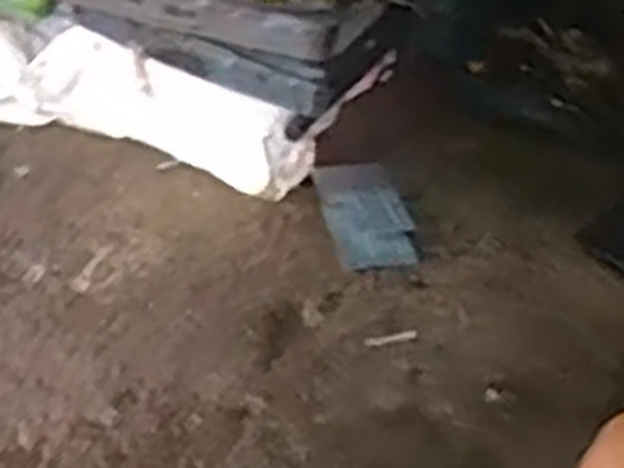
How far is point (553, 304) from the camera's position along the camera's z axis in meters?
1.289

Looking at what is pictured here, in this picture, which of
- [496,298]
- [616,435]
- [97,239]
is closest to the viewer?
[616,435]

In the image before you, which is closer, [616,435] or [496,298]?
[616,435]

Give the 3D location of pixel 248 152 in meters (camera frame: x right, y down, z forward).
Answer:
(-0.082, -0.105, 1.438)

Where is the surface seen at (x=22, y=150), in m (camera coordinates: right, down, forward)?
(-0.410, -0.118, 1.559)

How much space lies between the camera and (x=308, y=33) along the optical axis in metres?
1.316

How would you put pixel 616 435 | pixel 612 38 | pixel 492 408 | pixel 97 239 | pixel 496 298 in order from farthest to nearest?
pixel 612 38, pixel 97 239, pixel 496 298, pixel 492 408, pixel 616 435

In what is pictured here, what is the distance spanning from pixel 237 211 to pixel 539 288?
389mm

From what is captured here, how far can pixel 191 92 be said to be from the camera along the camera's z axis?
1.414 metres

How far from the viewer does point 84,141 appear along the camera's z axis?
1.585 metres

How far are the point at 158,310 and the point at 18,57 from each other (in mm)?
474

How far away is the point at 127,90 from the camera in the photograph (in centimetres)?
146.4

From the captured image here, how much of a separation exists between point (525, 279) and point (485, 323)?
0.307 ft

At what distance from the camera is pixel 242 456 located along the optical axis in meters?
1.103

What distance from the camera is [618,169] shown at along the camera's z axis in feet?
4.836

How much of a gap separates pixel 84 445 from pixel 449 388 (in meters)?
0.383

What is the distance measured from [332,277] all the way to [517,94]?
0.447 metres

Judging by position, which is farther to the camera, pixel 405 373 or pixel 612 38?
pixel 612 38

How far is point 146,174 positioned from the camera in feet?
5.004

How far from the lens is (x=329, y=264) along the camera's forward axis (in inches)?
53.29

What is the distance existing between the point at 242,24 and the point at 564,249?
46.7cm

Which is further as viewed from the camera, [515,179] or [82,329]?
[515,179]

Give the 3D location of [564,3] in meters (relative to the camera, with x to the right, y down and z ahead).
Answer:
(0.391, -0.357, 1.771)
